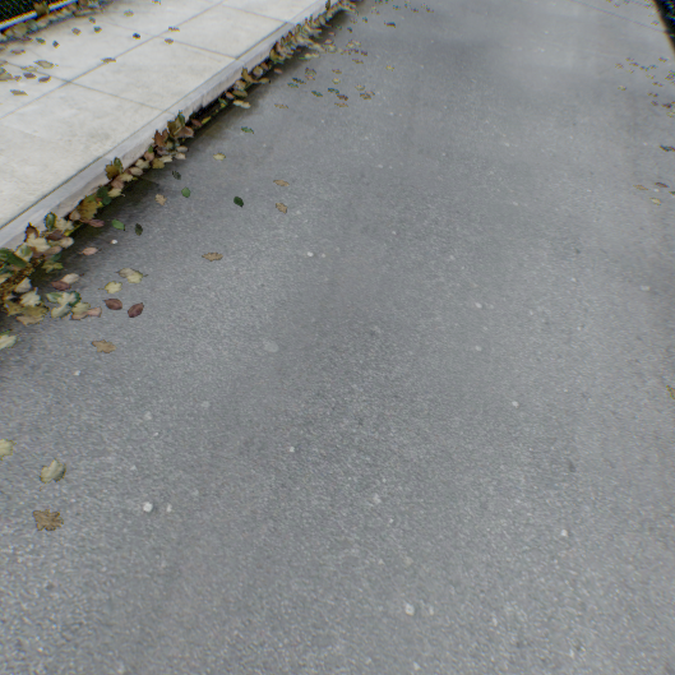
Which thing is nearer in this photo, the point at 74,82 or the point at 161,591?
the point at 161,591

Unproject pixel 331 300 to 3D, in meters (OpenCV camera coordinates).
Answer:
(-0.07, -0.33, 3.77)

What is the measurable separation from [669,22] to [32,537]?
16435 mm

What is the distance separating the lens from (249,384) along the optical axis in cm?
311

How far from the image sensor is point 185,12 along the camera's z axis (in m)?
7.10

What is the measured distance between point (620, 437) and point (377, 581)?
89.8 inches

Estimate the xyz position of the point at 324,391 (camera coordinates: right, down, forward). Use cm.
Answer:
(-11, 43, 317)

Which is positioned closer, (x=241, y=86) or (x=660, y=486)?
(x=660, y=486)

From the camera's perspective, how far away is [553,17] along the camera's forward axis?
10275 millimetres

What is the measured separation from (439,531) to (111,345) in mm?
2784

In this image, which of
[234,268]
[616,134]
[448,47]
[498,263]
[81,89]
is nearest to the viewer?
[234,268]

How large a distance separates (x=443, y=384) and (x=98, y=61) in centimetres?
623

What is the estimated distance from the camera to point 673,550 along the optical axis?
2.77 m

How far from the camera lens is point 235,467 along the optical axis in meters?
2.70

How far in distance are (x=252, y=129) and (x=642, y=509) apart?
18.7ft

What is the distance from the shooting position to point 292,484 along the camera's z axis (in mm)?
2690

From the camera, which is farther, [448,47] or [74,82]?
[448,47]

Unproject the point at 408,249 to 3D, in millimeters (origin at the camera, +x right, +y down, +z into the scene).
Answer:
(734, -905, 4353)

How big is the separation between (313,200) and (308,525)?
3444 millimetres

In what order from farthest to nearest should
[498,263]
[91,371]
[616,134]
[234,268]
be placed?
[616,134], [498,263], [234,268], [91,371]

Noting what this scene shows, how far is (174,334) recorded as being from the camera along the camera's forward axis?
3300 mm

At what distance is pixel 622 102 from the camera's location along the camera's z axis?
7.54 m

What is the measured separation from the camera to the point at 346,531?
8.38 feet
